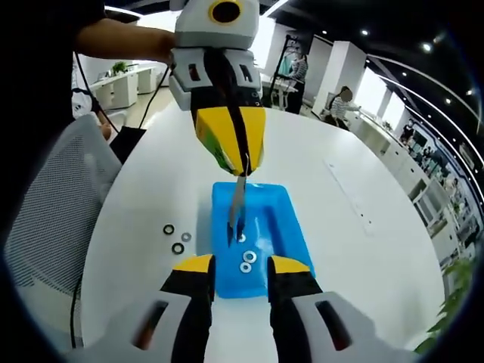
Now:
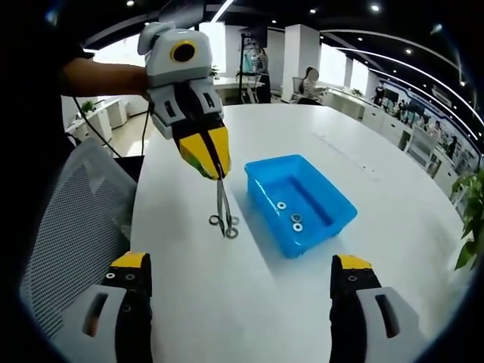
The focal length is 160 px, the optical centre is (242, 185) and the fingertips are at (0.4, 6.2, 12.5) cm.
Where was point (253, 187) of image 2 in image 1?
[216, 210]
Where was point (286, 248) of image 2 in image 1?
[219, 287]
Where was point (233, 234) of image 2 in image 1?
[178, 250]
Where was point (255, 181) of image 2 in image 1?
[218, 205]
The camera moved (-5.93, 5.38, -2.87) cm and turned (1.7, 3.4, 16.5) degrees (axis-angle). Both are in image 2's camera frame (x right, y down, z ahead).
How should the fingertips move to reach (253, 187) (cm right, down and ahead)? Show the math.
Same point in image 1: (216, 210)
Lens distortion: small
Corrected for the turn = (216, 210) rotated by (-1.7, -3.4, -16.5) degrees = (215, 223)
Disparity in x = 215 - 253 = -38 px
Pixels from centre = 215 - 242 = -27 px
Depth = (focal length * move right - pixels from centre * move ahead) / disparity = (160 * (-5.93) - (-27) * (-2.87)) / (-38) = (-948.8 - 77.49) / (-38) = -1026.29 / (-38) = 27.0 cm
Right of the camera ≈ 1.8 cm
Down from the camera ≈ 0.5 cm
Offset = (right, down, depth) - fingertips = (1.8, 0.5, 27.0) - (0.4, 6.2, 12.5) = (1.4, -5.7, 14.5) cm
Would the fingertips close on that exact spot? no
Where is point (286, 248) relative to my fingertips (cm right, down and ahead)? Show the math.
Same point in image 1: (219, 287)
Lens distortion: too large to triangulate
Depth ≈ 19.3 cm
Right of the camera ≈ 5.7 cm
Down from the camera ≈ 8.3 cm
Offset = (right, down, depth) - fingertips = (5.7, 8.3, 19.3) - (0.4, 6.2, 12.5) = (5.3, 2.1, 6.8) cm
Would the fingertips close on that exact spot? no
